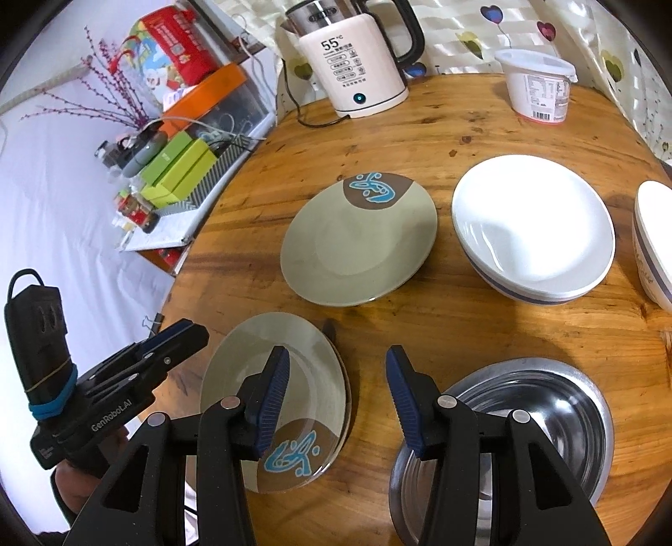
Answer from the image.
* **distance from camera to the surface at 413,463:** 11 centimetres.
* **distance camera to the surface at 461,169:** 23 centimetres.
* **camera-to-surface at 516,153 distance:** 21 centimetres.
